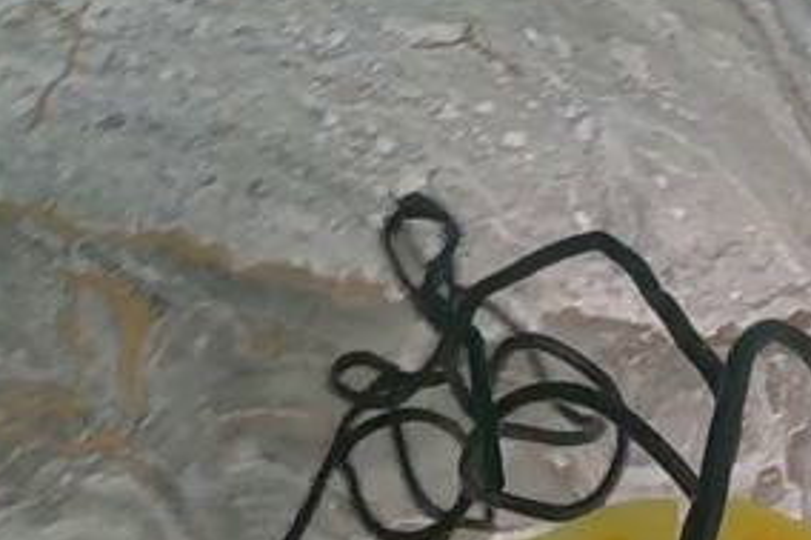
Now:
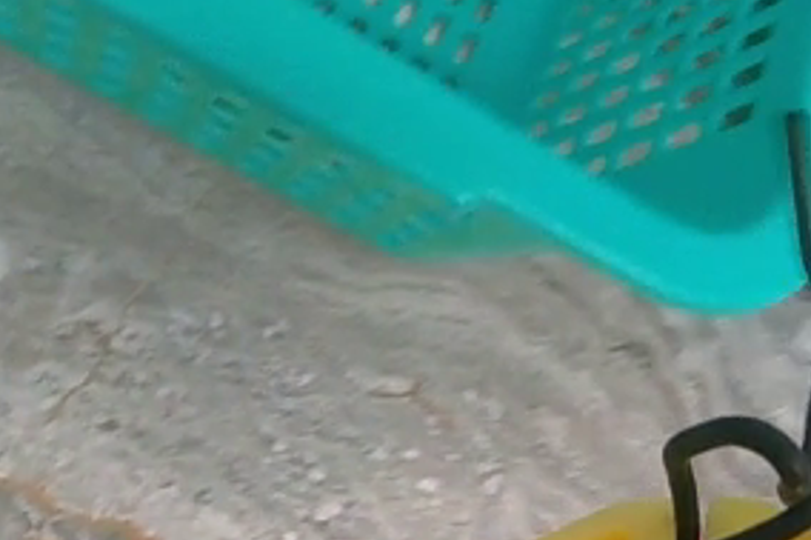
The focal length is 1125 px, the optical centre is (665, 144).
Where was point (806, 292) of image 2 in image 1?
out of view
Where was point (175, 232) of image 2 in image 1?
out of view
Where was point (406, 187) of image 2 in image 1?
out of view
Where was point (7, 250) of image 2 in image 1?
out of view
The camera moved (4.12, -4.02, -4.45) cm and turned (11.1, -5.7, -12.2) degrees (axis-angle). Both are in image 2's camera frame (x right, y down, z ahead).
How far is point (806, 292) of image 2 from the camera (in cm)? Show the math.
Match in image 1: out of view, so can't triangulate
Estimated depth ≈ 33.4 cm
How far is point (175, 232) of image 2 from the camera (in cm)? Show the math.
Match in image 1: out of view, so can't triangulate
Estimated depth ≈ 23.3 cm
